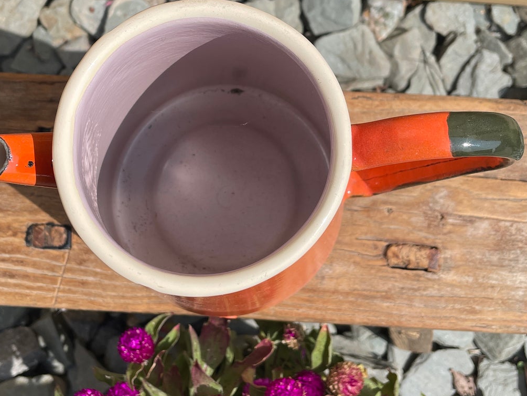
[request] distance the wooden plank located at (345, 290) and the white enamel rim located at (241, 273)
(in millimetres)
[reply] 179 millimetres.
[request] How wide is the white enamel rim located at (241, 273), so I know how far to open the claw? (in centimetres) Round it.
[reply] 12 centimetres.
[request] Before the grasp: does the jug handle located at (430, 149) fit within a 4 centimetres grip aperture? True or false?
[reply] True.
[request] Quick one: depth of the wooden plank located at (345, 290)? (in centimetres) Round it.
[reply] 54 centimetres.
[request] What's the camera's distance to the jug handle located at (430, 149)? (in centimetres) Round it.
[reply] 40 centimetres.
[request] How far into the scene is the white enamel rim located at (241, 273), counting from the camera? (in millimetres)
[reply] 379 millimetres.
